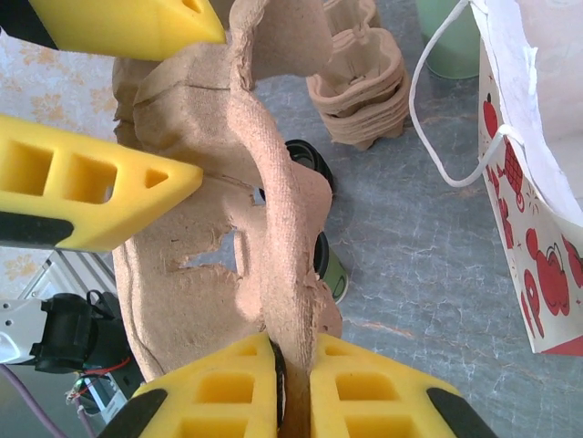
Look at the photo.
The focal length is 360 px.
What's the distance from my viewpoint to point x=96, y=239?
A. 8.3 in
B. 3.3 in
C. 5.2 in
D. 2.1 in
B
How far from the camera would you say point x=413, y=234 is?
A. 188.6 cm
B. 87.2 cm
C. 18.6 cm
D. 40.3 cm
D
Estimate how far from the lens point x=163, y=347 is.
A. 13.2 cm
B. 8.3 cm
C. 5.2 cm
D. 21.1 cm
A
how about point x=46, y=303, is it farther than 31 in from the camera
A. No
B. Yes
A
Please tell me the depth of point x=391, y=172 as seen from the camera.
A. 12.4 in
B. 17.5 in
B
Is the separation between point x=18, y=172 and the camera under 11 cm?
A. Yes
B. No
A
